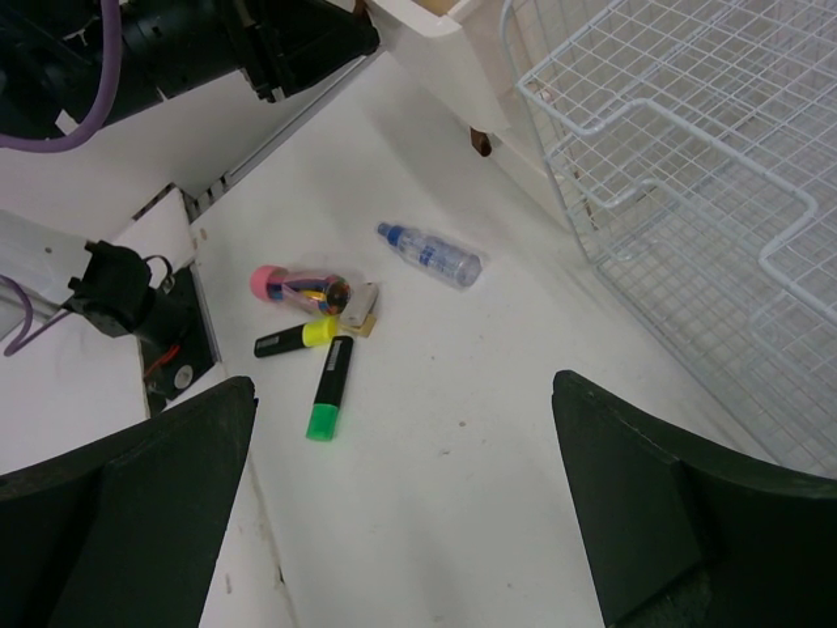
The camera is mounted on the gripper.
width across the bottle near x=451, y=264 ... 3 centimetres
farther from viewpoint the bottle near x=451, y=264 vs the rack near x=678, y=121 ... The bottle
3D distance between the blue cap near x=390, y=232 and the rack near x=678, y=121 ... 35 centimetres
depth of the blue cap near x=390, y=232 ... 53 centimetres
